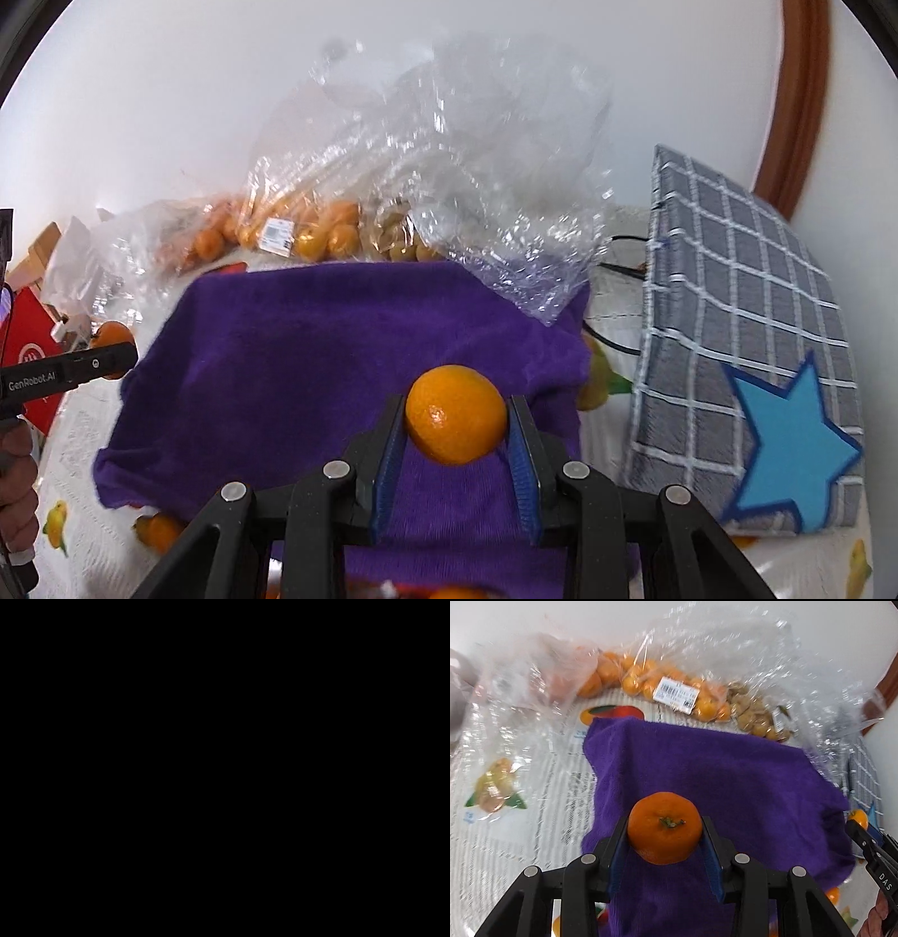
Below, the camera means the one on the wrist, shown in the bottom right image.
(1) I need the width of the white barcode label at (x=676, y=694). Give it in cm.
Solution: 6.0cm
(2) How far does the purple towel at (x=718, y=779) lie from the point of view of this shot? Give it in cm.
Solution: 22.6cm
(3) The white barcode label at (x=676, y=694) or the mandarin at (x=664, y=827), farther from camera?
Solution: the white barcode label
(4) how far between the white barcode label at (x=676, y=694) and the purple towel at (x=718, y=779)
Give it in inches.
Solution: 5.1in
